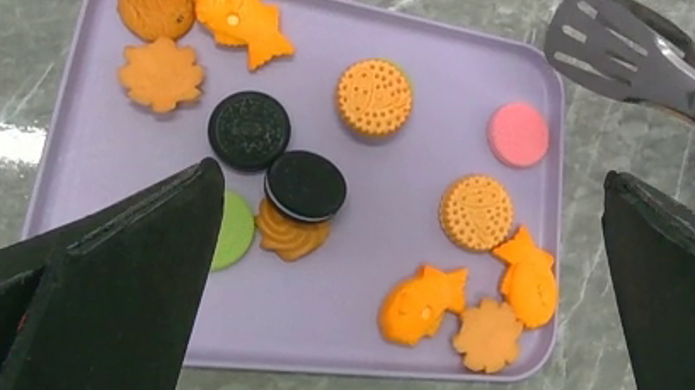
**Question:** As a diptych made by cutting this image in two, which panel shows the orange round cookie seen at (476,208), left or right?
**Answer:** right

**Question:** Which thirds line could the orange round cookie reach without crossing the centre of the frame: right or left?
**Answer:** right

